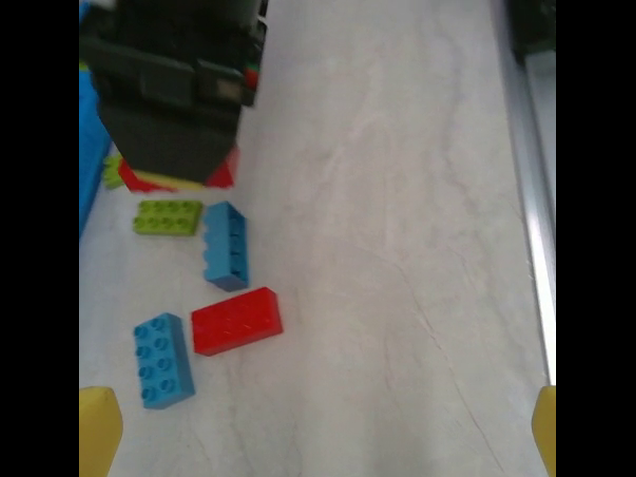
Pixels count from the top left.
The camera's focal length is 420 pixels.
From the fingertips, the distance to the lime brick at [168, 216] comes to 30.8 cm.
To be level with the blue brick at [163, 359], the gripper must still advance 16.5 cm.
